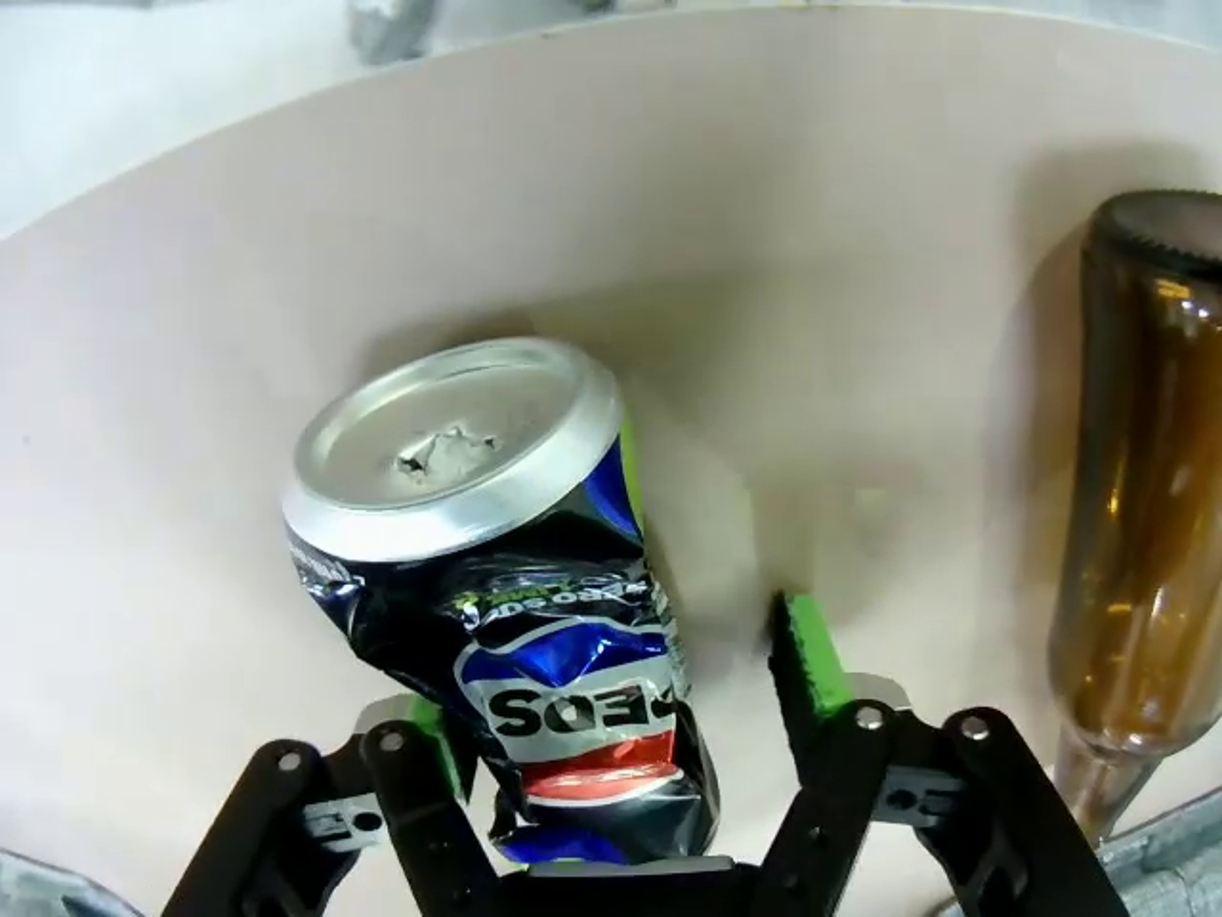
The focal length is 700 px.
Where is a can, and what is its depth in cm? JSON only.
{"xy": [464, 524], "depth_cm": 8.7}
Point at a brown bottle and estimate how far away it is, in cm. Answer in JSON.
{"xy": [1135, 648], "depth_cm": 10.5}
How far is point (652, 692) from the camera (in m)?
0.111
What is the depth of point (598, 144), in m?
0.098
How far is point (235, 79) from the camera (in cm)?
9.2
